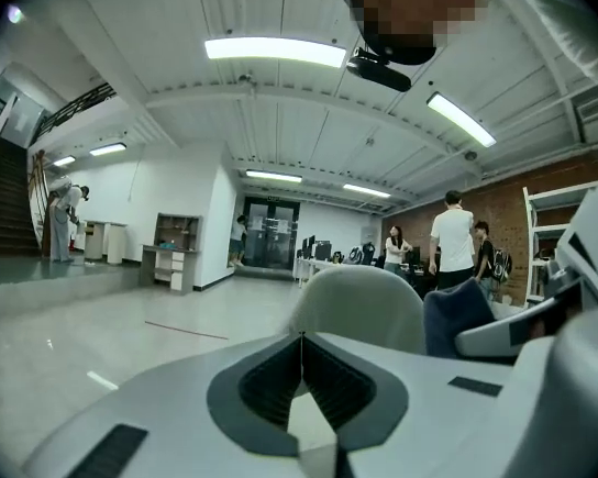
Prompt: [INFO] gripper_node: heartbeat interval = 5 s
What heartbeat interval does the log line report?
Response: The log line reports a heartbeat interval of 5 s.

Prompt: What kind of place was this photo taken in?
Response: It was taken indoors, in a large open workspace with a shiny pale floor.

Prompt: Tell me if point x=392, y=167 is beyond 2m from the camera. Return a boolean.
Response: True

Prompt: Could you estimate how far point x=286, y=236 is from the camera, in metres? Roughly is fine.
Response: 4.6m

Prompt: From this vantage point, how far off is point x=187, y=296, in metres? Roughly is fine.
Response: 2.2m

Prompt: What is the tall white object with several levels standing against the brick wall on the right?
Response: It is a white shelving unit.

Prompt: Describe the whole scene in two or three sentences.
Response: A wide-angle view shows a large indoor room with white walls, a brick wall on the right and long lights on a white beamed ceiling. A few people stand on the right near desks with equipment, while others are further off to the left and near a dark glass door. The gripper's pale body and dark jaws fill the bottom of the view, with a pale rounded object just beyond them.

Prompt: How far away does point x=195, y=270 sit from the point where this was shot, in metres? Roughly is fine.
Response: 2.5m

